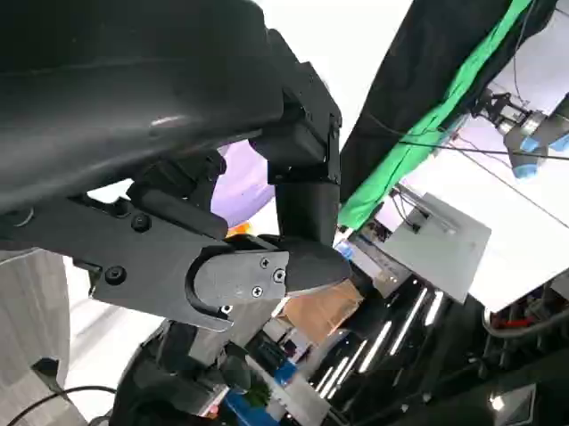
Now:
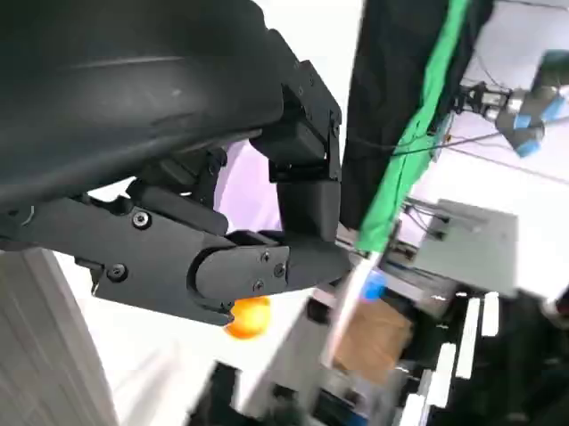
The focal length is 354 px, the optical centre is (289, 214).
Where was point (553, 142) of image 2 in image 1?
[549, 170]
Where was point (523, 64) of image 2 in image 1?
[554, 85]
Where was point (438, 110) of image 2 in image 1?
[456, 109]
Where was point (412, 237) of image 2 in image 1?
[388, 220]
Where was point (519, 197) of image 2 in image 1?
[499, 212]
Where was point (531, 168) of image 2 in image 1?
[522, 191]
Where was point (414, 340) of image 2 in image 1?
[359, 313]
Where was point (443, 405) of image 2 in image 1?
[361, 371]
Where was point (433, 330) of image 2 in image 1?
[377, 308]
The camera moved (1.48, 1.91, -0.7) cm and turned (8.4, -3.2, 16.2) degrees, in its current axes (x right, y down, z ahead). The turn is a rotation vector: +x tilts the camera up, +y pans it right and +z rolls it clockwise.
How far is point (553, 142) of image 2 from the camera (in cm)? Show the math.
In image 1: (549, 170)
Lens distortion: small
Corrected for the turn = (549, 170) rotated by (-8.4, 3.2, -16.2) degrees = (558, 146)
Parallax in x = 558 - 553 = 5 px, too small to triangulate
Depth by eye ≈ 170.3 cm
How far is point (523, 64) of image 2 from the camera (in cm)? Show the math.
In image 1: (554, 85)
Lens distortion: small
Corrected for the turn = (554, 85) rotated by (-8.4, 3.2, -16.2) degrees = (530, 68)
Parallax in x = 530 - 523 = 7 px, too small to triangulate
Depth by eye ≈ 161.9 cm
